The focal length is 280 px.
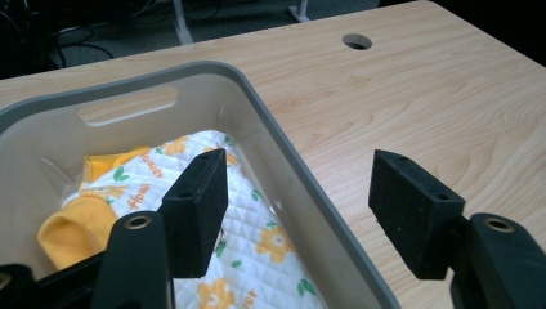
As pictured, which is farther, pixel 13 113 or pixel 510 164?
pixel 510 164

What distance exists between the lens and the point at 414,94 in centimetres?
38.6

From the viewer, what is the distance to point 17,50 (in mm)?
1182

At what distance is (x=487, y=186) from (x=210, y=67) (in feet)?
1.03

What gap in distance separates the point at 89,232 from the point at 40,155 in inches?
3.66

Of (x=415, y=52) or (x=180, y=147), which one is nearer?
(x=180, y=147)

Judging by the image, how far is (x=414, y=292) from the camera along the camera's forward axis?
23.0 cm

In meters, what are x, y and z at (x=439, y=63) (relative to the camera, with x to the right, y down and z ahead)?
(0.262, -0.143, 0.436)

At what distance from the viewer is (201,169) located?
0.09 m

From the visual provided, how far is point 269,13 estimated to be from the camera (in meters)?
1.79

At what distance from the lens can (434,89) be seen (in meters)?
0.40

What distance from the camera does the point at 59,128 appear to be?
228mm

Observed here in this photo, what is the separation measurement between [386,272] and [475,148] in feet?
0.67

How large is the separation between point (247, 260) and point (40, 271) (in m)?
0.15

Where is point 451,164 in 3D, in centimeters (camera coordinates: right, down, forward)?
(20.2, 1.1, 31.5)

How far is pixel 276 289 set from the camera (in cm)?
19.4

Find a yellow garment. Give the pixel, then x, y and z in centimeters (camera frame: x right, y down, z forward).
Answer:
[71, 225], at (-14.1, 5.0, 19.3)

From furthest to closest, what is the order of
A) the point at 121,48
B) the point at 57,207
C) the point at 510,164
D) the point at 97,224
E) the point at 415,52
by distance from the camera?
1. the point at 121,48
2. the point at 415,52
3. the point at 510,164
4. the point at 57,207
5. the point at 97,224
